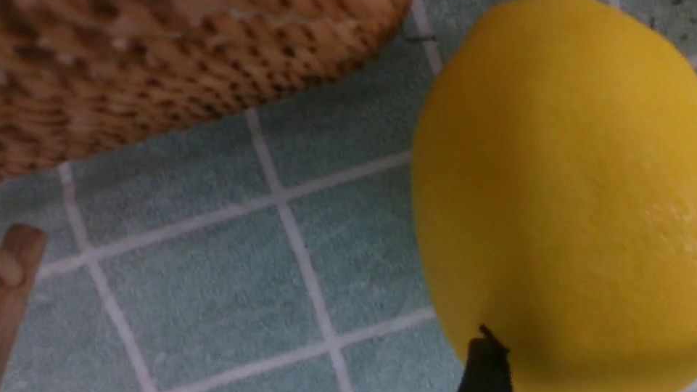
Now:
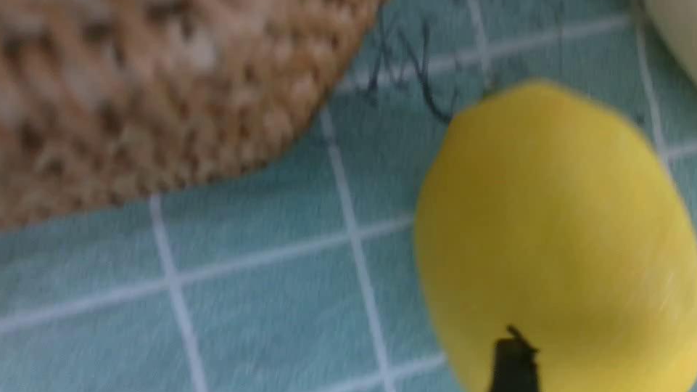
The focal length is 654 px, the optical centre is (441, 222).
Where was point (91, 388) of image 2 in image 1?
[209, 307]
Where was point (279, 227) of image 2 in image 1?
[380, 134]
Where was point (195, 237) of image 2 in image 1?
[295, 150]
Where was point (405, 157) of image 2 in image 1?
hidden
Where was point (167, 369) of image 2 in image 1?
[280, 286]
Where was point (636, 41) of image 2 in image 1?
out of view
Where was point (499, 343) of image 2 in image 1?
on the gripper
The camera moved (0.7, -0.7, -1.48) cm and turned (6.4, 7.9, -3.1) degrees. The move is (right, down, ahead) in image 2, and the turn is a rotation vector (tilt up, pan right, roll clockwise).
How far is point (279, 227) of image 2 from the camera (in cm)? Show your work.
Match in image 1: (380, 134)
Lens distortion: small
With the camera's turn undone = (380, 134) rotated by (-6.4, -7.9, 3.1) degrees = (291, 201)
Shift in y = 201 - 227 = -26 px
Pixels from centre = 201 - 222 = -21 px
Depth = (focal length × move down - pixels from centre × move ahead) / shift = (654 × (-0.7) - (-21) × (-1.48)) / (-26) = (-457.8 - 31.08) / (-26) = -488.88 / (-26) = 18.8 cm
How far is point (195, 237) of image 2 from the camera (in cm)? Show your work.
Match in image 1: (295, 150)
Lens distortion: small
With the camera's turn undone = (295, 150) rotated by (-6.4, -7.9, 3.1) degrees = (200, 211)
Shift in y = 211 - 237 = -26 px
Pixels from centre = 211 - 222 = -11 px
Depth = (focal length × move down - pixels from centre × move ahead) / shift = (654 × (-0.7) - (-11) × (-1.48)) / (-26) = (-457.8 - 16.28) / (-26) = -474.08 / (-26) = 18.2 cm
